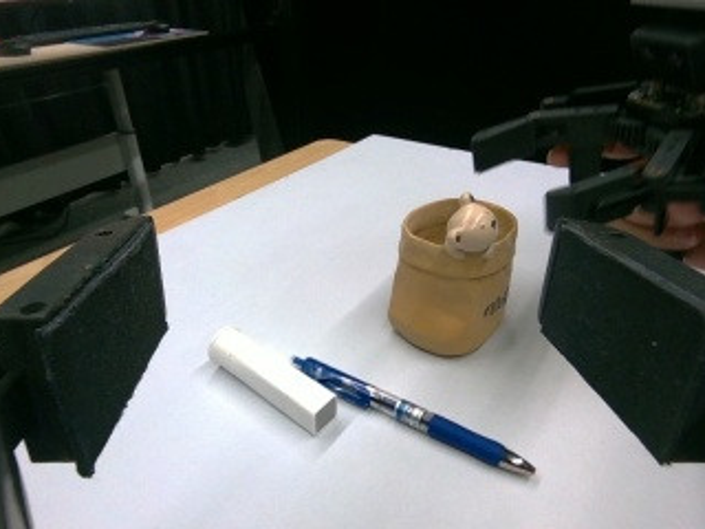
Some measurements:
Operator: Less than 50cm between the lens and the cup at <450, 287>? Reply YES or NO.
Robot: YES.
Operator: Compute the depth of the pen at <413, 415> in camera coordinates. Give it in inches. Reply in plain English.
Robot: From the lens, the pen at <413, 415> is about 10.5in away.
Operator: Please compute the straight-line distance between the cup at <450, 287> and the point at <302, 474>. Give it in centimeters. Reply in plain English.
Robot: The actual distance between the cup at <450, 287> and the point at <302, 474> is close to 13.5cm.
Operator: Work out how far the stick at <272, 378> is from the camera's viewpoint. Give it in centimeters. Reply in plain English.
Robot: The depth of the stick at <272, 378> is 27.4cm.
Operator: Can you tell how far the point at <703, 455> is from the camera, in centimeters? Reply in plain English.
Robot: Looking through the camera, the point at <703, 455> is about 8.0cm away.
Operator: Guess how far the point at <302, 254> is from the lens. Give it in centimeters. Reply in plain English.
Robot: Seen from the camera, the point at <302, 254> lies at a depth of 43.3cm.
